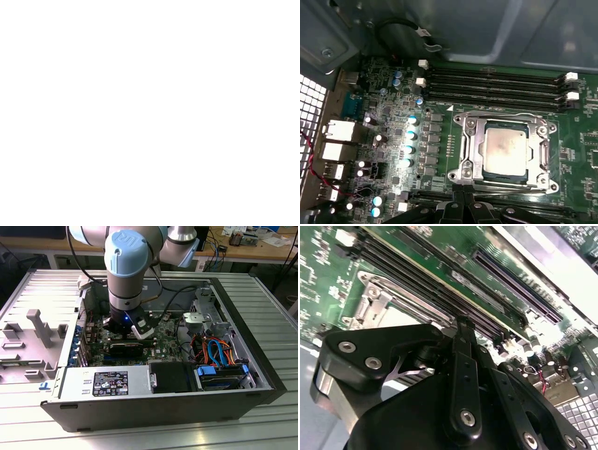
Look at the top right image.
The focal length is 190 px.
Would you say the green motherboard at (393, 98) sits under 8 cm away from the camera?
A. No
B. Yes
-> A.
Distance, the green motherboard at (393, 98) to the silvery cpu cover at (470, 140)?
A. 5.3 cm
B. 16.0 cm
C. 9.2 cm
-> C.
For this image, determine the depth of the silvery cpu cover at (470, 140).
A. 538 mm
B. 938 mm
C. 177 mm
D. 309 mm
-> C.
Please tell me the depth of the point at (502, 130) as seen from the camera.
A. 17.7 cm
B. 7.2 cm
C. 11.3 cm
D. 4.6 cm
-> A.
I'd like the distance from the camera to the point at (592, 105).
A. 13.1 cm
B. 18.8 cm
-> B.
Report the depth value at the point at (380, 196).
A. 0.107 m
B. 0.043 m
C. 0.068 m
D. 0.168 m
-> D.
